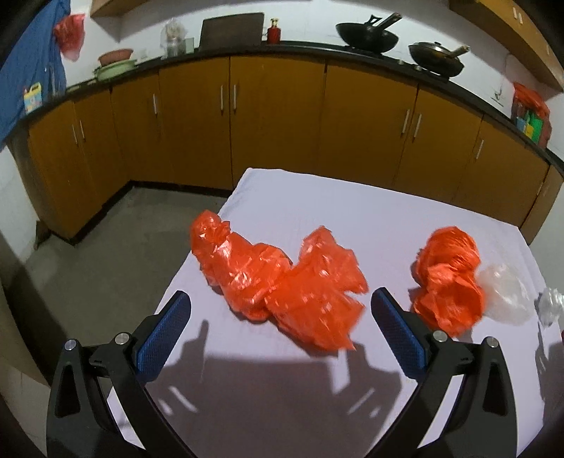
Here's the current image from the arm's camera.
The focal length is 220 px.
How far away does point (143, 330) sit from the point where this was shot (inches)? 2.7 inches
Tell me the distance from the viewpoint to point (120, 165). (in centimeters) 102.7 centimeters
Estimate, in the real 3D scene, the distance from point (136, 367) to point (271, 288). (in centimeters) 9.4 centimeters
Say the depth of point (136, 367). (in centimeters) 5.3 centimeters
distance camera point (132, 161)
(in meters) 1.033 meters
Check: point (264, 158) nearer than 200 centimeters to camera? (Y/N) Y
